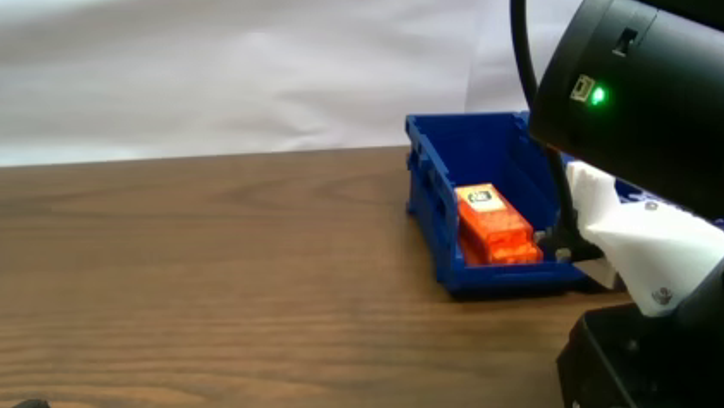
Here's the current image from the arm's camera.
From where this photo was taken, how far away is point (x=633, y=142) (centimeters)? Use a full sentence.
The z-distance from the camera to point (x=633, y=142) is 15.4 centimeters.

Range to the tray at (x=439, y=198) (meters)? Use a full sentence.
The tray at (x=439, y=198) lies at roughly 0.405 meters from the camera.

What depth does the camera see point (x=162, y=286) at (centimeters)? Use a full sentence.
The distance between the lens and point (x=162, y=286) is 40.2 centimeters.

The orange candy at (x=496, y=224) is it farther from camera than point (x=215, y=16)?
Nope.

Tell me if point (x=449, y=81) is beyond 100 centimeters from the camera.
Nope.

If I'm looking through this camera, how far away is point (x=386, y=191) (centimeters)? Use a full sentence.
Along the camera's viewing axis, point (x=386, y=191) is 54.3 centimeters out.

